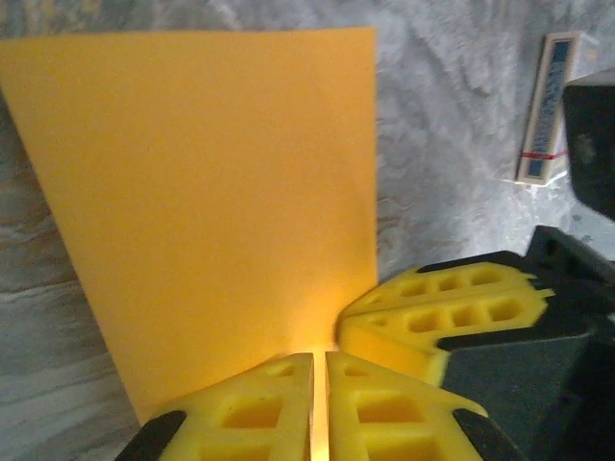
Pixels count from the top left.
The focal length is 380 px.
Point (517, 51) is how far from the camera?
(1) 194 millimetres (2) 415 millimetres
1
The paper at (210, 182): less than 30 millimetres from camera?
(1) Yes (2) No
2
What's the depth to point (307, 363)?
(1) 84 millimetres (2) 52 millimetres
1
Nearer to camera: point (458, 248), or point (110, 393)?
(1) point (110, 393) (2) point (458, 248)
1
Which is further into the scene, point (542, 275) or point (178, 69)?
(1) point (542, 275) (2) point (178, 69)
1
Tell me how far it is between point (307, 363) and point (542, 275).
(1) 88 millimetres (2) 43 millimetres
1
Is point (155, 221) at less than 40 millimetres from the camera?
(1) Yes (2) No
2
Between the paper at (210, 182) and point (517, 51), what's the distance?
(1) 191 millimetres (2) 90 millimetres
1
